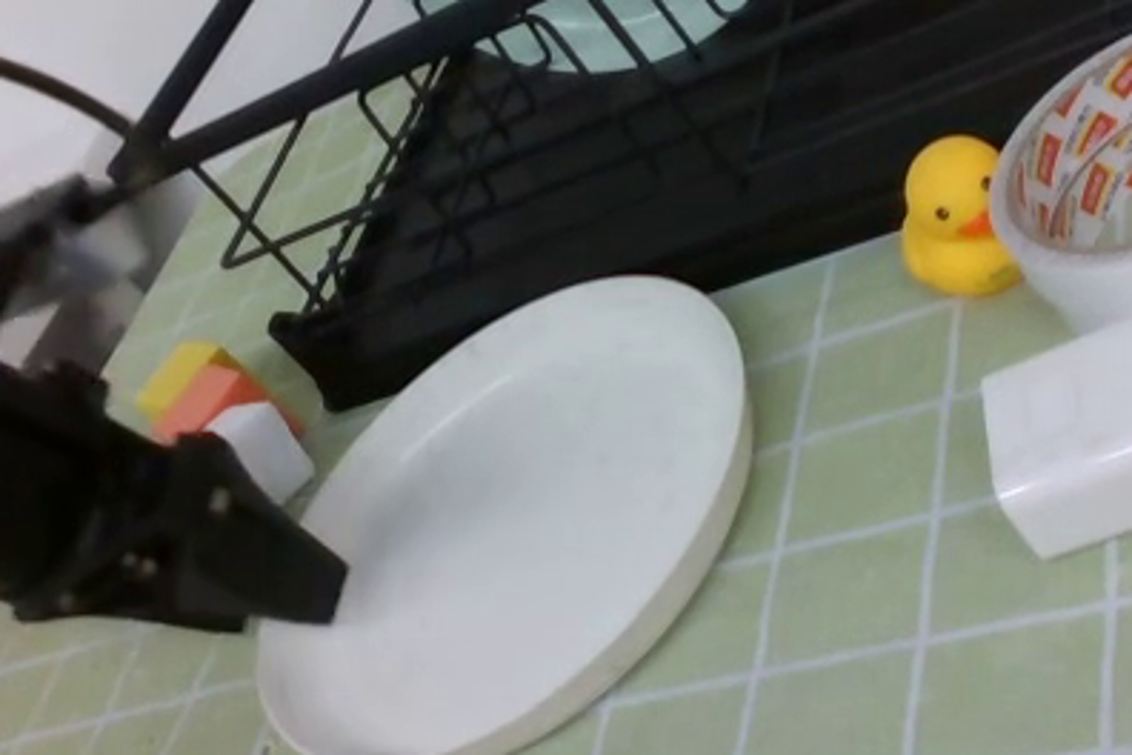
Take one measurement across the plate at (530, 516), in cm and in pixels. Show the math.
Physical size ≈ 18.6 cm
Opposite edges: (299, 748), (727, 320)
Apparent size = √((727 − 299)² + (748 − 320)²) = 605 px
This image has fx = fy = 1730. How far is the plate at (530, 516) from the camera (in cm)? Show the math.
Distance from the camera = focal length × physical size ÷ apparent size = 1730 × 18.6 ÷ 605 = 53.2 cm
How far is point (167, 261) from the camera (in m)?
0.875
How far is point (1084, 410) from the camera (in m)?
0.404
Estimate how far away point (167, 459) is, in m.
0.506
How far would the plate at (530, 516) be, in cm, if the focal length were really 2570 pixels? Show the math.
Distance from the camera = focal length × physical size ÷ apparent size = 2570 × 18.6 ÷ 605 = 79.0 cm
